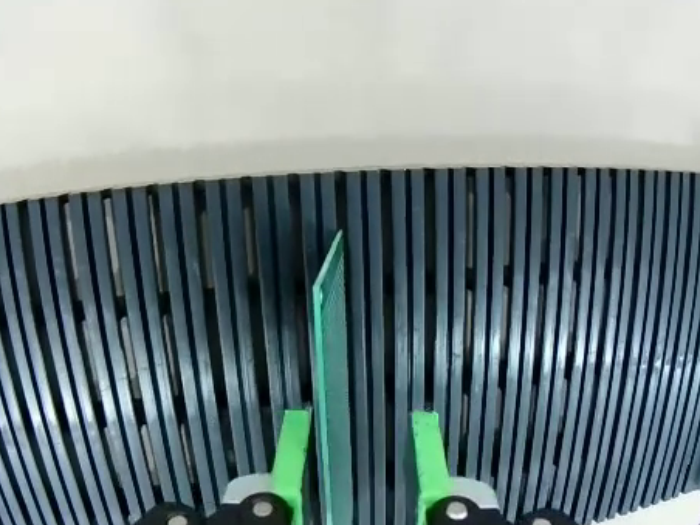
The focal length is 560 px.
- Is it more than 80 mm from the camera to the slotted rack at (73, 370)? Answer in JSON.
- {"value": true}
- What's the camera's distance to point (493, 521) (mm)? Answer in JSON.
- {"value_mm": 100}
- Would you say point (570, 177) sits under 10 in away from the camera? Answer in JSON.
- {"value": true}
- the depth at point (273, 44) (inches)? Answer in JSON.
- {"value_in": 8}
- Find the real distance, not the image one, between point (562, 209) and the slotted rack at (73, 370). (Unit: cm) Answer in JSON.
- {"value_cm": 20}
